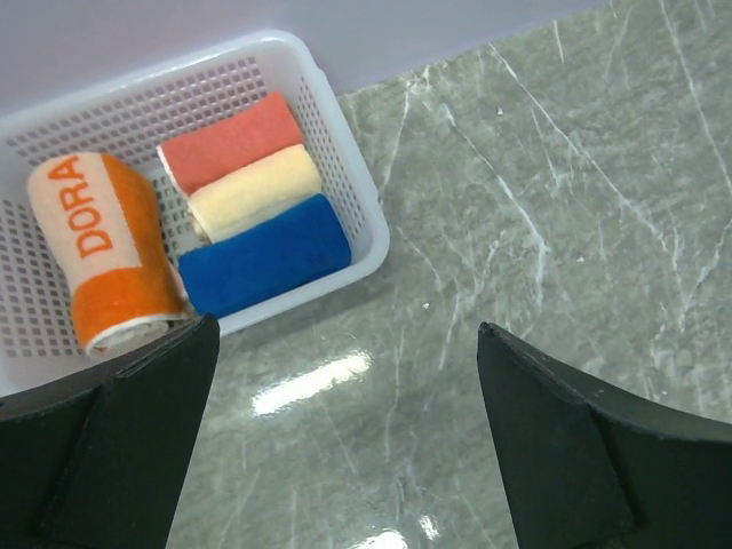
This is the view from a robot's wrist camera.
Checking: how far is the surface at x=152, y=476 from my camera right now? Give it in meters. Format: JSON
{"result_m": 0.105}
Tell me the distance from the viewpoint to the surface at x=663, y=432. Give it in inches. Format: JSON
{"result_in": 2.5}
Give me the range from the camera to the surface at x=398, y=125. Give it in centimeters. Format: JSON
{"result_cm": 52.6}
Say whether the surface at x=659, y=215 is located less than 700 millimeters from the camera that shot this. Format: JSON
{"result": true}
